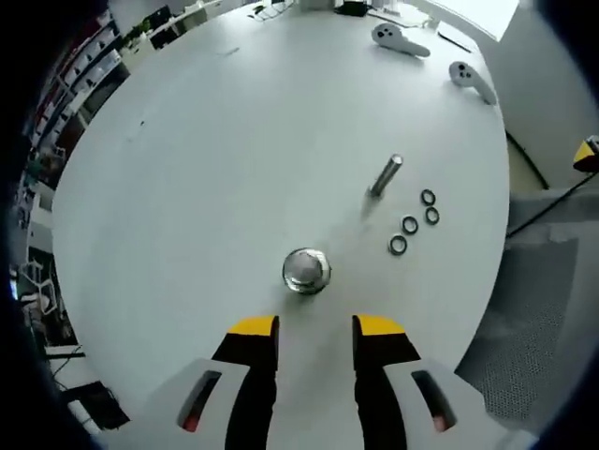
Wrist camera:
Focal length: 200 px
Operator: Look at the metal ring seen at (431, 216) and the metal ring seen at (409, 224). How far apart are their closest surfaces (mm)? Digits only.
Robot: 12
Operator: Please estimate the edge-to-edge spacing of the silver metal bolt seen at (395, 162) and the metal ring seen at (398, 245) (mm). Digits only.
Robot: 38
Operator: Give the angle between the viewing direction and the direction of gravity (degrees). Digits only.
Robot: 16
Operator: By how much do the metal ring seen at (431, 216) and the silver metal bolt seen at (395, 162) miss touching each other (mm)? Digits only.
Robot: 51
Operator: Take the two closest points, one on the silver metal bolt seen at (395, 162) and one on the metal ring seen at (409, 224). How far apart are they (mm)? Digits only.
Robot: 30
